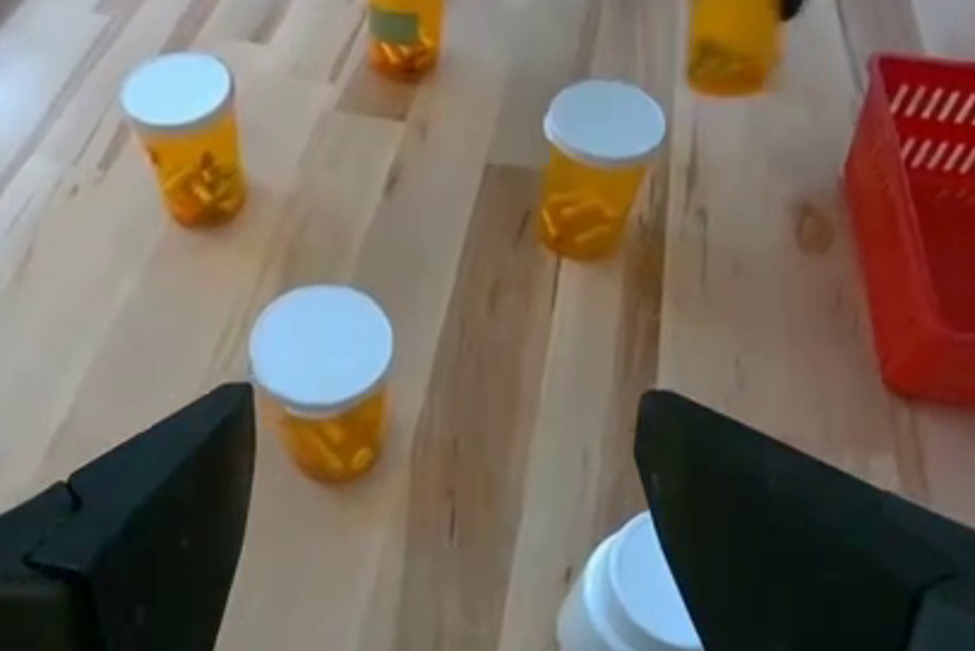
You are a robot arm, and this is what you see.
1. Which vertical edge of the picture, right or left, is furthest from the white cap @ (320, 339)?
right
2. Where would you grab the white cap @ (320, 339), its left or right side, to pull it out toward the nearest side edge of the image?
left
